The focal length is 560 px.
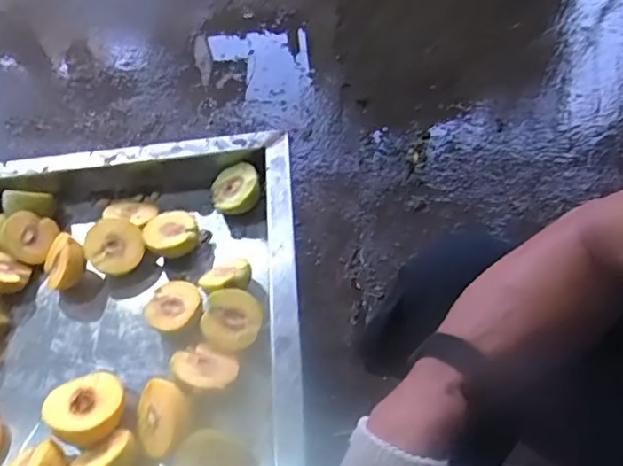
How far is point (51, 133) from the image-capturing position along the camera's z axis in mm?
1507

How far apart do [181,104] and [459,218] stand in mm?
799

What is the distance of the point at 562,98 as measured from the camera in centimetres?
126.1

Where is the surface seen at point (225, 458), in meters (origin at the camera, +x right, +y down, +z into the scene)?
(-0.071, 0.187, 0.457)

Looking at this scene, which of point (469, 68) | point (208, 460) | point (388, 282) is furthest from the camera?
point (469, 68)

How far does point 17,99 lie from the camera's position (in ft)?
4.972

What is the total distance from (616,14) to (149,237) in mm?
1343

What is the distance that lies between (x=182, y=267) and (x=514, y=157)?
32.89 inches

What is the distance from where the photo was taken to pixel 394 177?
1.216 m

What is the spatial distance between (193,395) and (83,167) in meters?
0.330

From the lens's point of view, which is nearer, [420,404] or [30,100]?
[420,404]

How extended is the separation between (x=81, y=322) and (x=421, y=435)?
1.279ft

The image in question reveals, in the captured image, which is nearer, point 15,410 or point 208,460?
point 208,460

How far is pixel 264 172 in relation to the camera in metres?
0.629

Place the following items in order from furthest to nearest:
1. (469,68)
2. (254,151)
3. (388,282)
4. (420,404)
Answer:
(469,68) > (388,282) > (254,151) > (420,404)

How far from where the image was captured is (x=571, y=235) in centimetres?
38.6

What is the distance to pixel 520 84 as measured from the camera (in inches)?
62.74

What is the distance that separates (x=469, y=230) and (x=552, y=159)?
0.820 feet

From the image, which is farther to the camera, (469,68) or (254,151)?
(469,68)

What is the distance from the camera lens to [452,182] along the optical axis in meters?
1.167

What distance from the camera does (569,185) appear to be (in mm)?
1134

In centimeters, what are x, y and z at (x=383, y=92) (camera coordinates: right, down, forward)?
(20.4, -39.6, 157.6)

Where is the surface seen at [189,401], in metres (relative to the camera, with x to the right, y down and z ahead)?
(-0.103, 0.143, 0.468)
